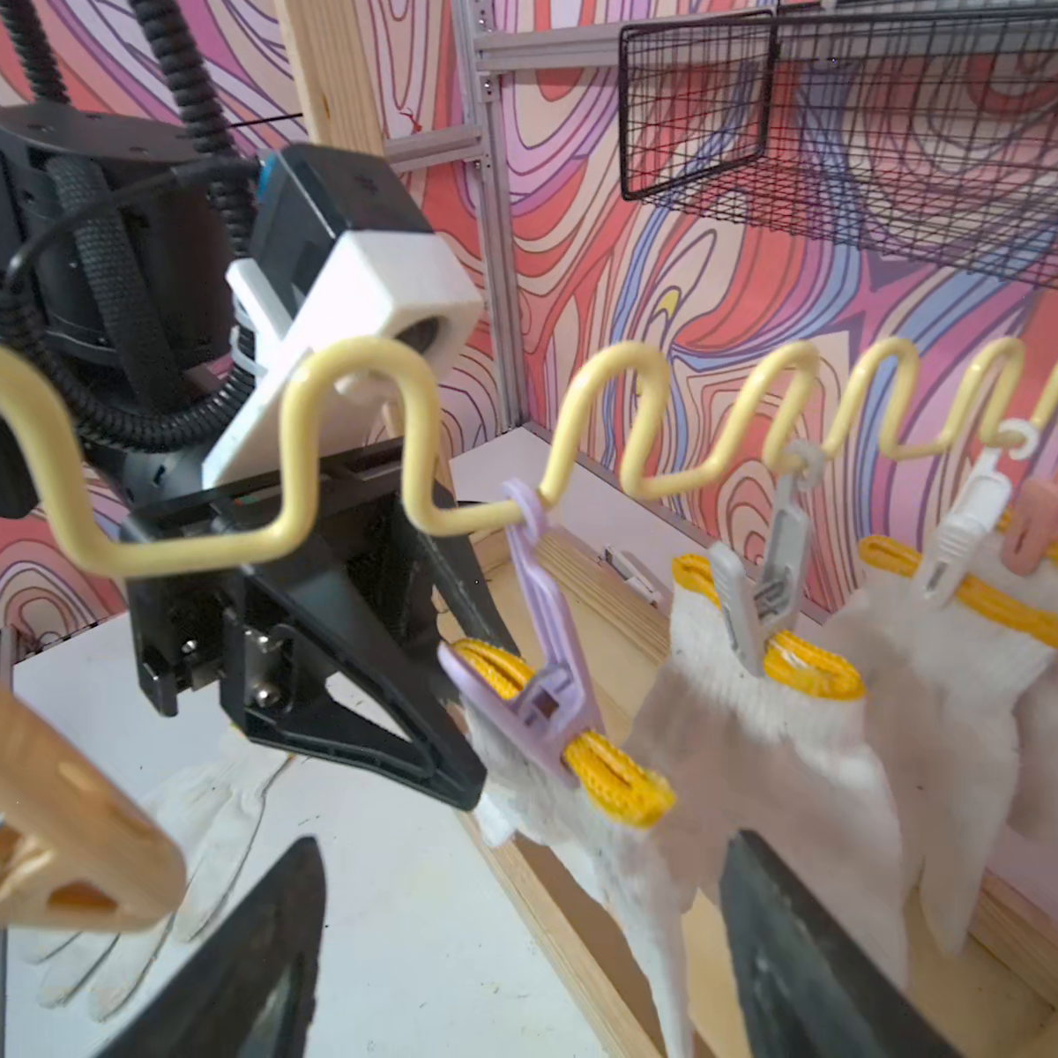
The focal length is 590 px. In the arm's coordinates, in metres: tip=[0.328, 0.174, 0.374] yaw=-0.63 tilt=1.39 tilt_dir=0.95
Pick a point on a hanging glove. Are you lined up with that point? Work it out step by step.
Hanging glove: at (615, 789)
Spot straight below the gripper: below the picture
Gap right in the picture ≈ 0.018 m
Gap up in the picture ≈ 0.034 m
Picture right, in the arm's axes = (cos(yaw), sin(yaw)) = (cos(-0.63), sin(-0.63)) = (0.808, -0.589)
Picture up, in the arm's axes = (-sin(yaw), cos(yaw)) = (0.589, 0.808)
Move = gap right × picture right + gap up × picture up = 0.018 × (0.808, -0.589) + 0.034 × (0.589, 0.808) = (0.035, 0.017) m
Goal = tip + move = (0.328, 0.174) + (0.035, 0.017) = (0.363, 0.191) m
Length of the move = √(0.035² + 0.017²) = 0.039 m
Lined up (within 0.02 m)? 0.039 ≥ 0.02, so no
